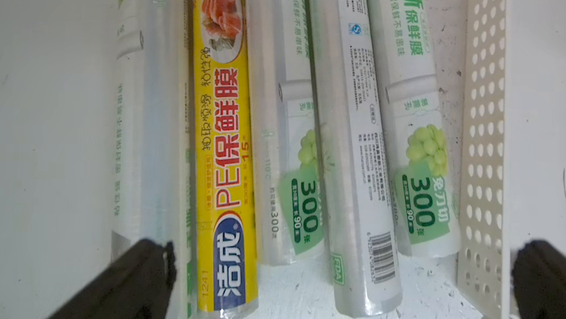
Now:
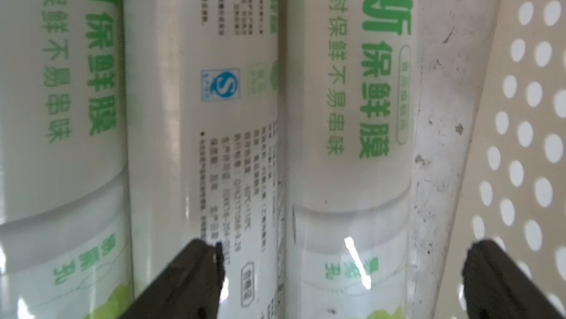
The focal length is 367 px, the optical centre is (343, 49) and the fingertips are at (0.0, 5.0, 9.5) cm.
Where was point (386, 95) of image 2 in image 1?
[418, 30]
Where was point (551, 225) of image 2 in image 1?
[495, 93]
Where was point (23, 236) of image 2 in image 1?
[289, 87]
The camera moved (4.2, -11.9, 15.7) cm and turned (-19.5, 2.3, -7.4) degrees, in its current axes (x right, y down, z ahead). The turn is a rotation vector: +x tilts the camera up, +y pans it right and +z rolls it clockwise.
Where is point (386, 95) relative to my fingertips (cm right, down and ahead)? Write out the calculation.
Match in image 1: (418, 30)
Lens distortion: small
Without the rotation = (418, 30) rotated by (19.5, -2.3, 7.4) degrees = (418, -92)
Shift in y = -92 - 95 = -187 px
Pixels from centre = -92 - 49 = -141 px
Depth = (focal length * move down - pixels from centre * move ahead) / shift = (367 * (-11.9) - (-141) * 15.7) / (-187) = (-4367.3 - (-2213.7)) / (-187) = -2153.6 / (-187) = 11.5 cm
Right of the camera: about 1.4 cm
Down from the camera: about 1.3 cm
From the fingertips = (right, down, depth) - fingertips = (1.4, 1.3, 11.5) - (0.0, 5.0, 9.5) = (1.4, -3.7, 2.0) cm
Between the fingers? no
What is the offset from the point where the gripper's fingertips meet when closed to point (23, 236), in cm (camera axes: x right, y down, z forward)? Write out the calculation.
Match in image 1: (289, 87)
Lens distortion: small
Without the rotation = (289, 87) rotated by (19.5, -2.3, 7.4) degrees = (276, -48)
Shift in y = -48 - 236 = -284 px
Pixels from centre = -48 - 49 = -97 px
Depth = (focal length * move down - pixels from centre * move ahead) / shift = (367 * (-11.9) - (-97) * 15.7) / (-284) = (-4367.3 - (-1522.9)) / (-284) = -2844.4 / (-284) = 10.0 cm
Right of the camera: about -8.7 cm
Down from the camera: about 4.8 cm
From the fingertips = (right, down, depth) - fingertips = (-8.7, 4.8, 10.0) - (0.0, 5.0, 9.5) = (-8.7, -0.2, 0.5) cm
Between the fingers? no
